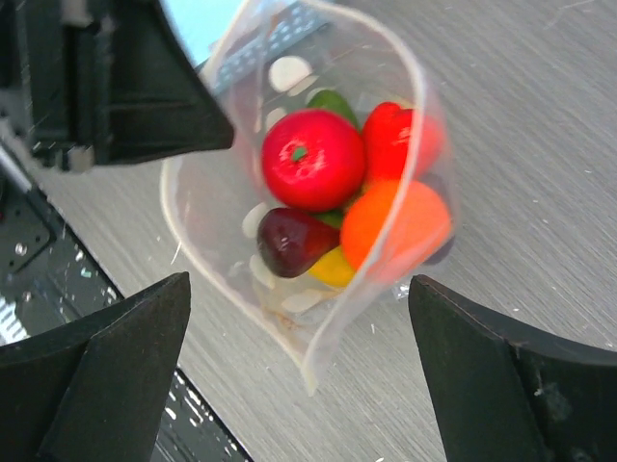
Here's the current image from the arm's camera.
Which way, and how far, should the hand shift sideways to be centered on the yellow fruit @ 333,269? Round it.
1 in to the right.

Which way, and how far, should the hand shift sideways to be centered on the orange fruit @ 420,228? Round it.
3 in to the right.

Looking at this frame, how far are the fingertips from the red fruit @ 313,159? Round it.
5 in.

